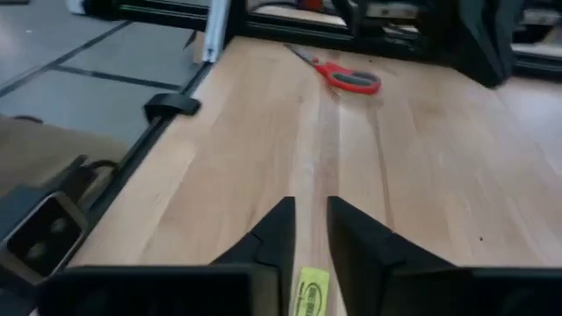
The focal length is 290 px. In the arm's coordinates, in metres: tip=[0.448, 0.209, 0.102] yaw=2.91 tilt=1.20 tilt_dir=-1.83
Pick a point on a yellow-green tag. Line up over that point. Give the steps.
Yellow-green tag: at (309, 294)
Going straight down, the gripper lands at: (289, 314)
Offset right in the picture: about 0.014 m
Offset up in the picture: about 0.012 m
Picture right, in the arm's axes = (cos(yaw), sin(yaw)) = (cos(2.91), sin(2.91)) = (-0.973, 0.230)
Picture up, in the arm's axes = (-sin(yaw), cos(yaw)) = (-0.230, -0.973)
Move = offset right * picture right + offset up * picture up = 0.014 * (-0.973, 0.230) + 0.012 * (-0.230, -0.973) = (-0.016, -0.008) m
Target = tip + move = (0.448, 0.209) + (-0.016, -0.008) = (0.432, 0.201) m
Distance to move = sqrt((-0.016)^2 + (-0.008)^2) = 0.018 m
Lined up to begin with (within 0.02 m)? 0.018 < 0.02, so yes
